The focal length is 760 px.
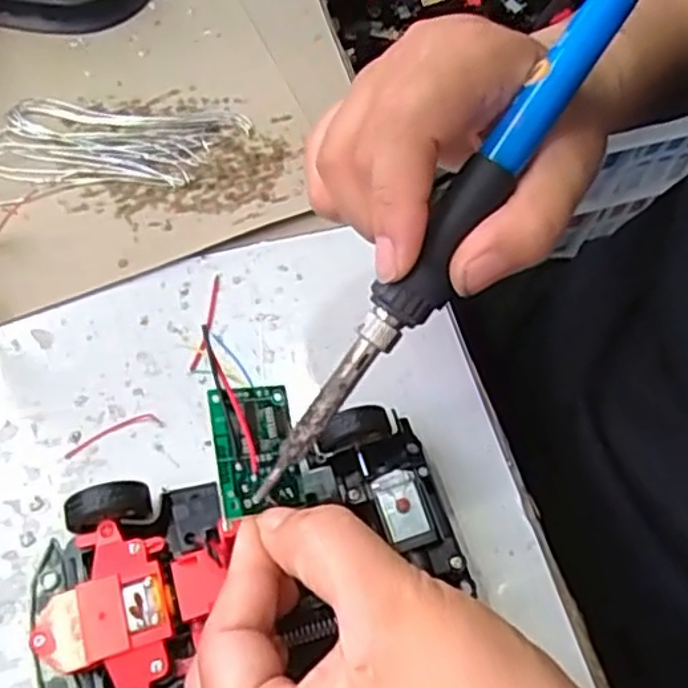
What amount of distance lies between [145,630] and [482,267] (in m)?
0.157

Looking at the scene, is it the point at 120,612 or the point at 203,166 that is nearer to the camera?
the point at 120,612

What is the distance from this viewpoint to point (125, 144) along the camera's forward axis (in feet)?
1.209

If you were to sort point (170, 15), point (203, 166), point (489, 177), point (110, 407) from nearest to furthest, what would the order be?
point (489, 177)
point (110, 407)
point (203, 166)
point (170, 15)

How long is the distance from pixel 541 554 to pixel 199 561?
127 millimetres

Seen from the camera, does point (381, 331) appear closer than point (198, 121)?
Yes

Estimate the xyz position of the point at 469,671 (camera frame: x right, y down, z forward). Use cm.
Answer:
(2.9, 7.6, 18.5)

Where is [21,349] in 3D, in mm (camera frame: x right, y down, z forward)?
(-135, 2, 321)

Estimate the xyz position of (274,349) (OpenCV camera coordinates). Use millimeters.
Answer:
(-30, 2, 324)

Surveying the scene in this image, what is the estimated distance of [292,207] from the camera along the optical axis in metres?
0.353

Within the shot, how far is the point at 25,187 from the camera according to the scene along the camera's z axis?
355mm

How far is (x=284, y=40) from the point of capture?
408 mm

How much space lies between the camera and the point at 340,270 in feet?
1.130

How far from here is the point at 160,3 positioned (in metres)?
0.412

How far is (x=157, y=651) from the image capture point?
25.3 cm

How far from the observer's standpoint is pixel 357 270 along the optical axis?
0.344m

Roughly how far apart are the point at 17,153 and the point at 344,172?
205 mm

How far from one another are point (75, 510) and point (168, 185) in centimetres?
16.0

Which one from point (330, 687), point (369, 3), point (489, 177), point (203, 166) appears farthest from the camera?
point (369, 3)

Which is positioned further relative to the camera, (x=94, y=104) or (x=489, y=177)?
(x=94, y=104)

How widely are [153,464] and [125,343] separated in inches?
2.16

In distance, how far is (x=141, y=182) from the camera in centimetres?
35.8

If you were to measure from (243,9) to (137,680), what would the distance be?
341 mm
